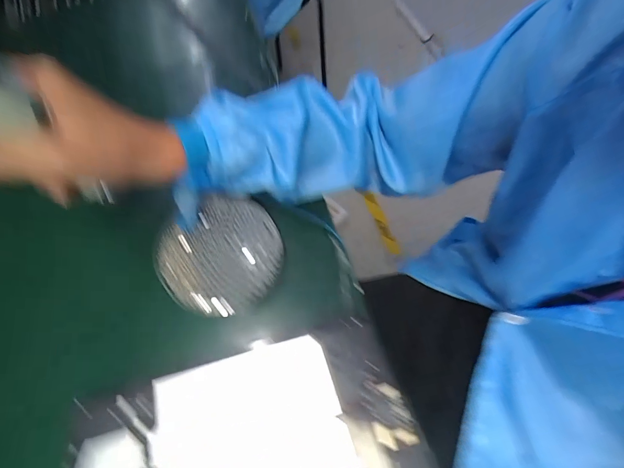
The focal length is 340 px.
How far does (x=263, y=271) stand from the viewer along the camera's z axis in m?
0.33

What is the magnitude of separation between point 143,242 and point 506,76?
426 mm

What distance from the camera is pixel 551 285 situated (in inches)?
11.02

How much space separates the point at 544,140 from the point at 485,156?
6.8 centimetres

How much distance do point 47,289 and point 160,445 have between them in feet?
0.92

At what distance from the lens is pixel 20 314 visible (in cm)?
40.9

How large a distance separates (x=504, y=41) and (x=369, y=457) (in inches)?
13.34

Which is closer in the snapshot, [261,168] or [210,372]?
[210,372]

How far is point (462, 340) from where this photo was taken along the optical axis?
463 millimetres

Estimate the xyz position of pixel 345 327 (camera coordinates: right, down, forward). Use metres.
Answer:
(0.028, 0.079, 0.288)

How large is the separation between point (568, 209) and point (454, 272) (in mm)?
221

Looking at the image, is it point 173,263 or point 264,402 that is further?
point 173,263

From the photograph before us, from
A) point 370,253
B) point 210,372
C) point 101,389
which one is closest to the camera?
point 210,372

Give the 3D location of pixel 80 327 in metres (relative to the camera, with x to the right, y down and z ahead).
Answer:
(-0.292, 0.118, 0.433)

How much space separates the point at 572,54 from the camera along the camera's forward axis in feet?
0.76

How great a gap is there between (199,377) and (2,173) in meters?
0.19

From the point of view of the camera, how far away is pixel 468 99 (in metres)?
0.29

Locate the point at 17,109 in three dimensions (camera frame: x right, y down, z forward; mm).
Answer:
(-167, -70, 194)

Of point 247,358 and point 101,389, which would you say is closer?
point 247,358

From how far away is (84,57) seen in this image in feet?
2.66

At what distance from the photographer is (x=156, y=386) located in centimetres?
26.8

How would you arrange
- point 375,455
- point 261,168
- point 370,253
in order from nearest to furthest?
1. point 375,455
2. point 261,168
3. point 370,253

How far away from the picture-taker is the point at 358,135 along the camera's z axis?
340 mm
